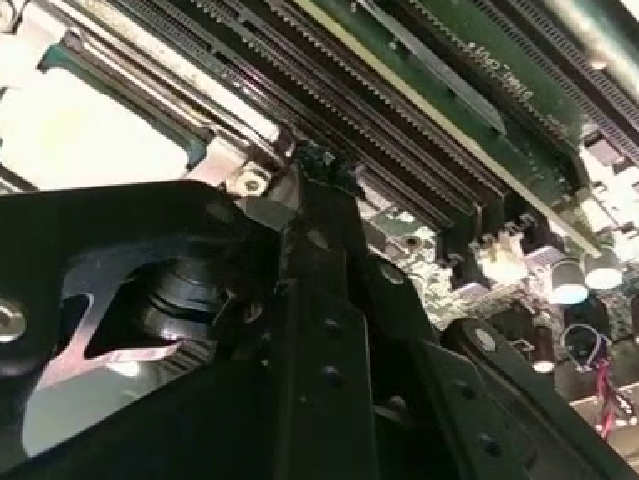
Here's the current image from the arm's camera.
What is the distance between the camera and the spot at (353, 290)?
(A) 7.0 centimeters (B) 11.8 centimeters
B
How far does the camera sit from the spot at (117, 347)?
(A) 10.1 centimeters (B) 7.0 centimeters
A
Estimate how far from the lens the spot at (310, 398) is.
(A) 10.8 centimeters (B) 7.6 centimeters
B
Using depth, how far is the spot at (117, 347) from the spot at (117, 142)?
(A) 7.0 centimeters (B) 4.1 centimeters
A
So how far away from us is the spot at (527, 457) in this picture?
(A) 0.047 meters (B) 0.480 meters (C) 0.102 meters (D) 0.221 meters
C
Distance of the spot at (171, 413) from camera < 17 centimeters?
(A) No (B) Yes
B
